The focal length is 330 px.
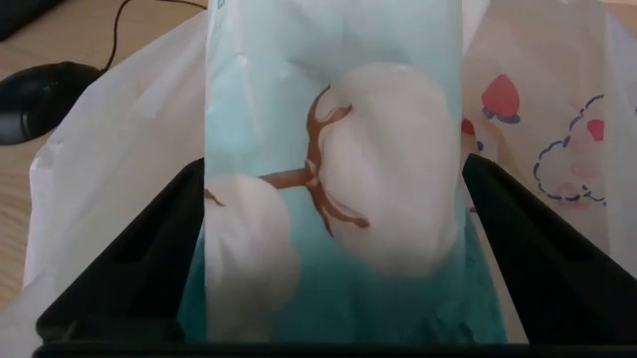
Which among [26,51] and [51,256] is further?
[26,51]

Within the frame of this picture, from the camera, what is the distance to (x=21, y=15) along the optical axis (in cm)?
35.9

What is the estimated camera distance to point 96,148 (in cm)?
13.4

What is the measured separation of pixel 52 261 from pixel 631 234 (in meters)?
0.24

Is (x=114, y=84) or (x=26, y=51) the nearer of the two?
(x=114, y=84)

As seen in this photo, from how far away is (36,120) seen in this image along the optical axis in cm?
23.0

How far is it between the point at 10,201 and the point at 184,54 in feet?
0.45

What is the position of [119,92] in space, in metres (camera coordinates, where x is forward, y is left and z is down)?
(0.159, 0.099, -0.044)

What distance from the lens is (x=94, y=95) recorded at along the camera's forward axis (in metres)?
0.16

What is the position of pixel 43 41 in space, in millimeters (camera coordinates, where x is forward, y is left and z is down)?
(324, 280, -143)

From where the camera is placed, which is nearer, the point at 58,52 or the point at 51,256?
the point at 51,256

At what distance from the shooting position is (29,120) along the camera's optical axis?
226mm

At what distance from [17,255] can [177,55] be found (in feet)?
0.44

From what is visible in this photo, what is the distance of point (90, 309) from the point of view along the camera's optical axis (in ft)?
0.21

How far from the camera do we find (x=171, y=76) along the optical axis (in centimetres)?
16.8

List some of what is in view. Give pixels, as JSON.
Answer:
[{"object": "bag", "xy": [89, 199]}, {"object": "pack", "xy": [338, 199]}]

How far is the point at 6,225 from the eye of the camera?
180mm

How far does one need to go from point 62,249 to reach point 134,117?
0.07 m
